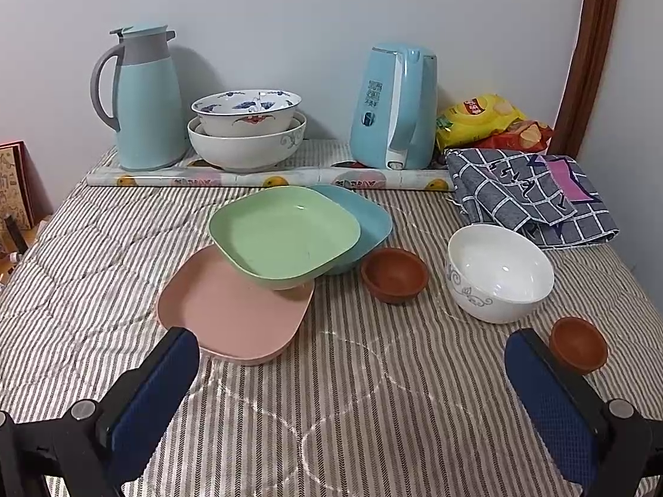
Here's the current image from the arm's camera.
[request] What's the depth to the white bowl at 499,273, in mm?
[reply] 399 millimetres.
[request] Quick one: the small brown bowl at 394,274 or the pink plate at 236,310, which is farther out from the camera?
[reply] The small brown bowl.
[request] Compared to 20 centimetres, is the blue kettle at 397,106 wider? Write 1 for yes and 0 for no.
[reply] 0
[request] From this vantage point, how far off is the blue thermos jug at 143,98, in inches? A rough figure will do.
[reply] 19 inches.
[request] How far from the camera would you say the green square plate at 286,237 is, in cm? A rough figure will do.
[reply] 40 centimetres.
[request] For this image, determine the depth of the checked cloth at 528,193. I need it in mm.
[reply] 522 millimetres.
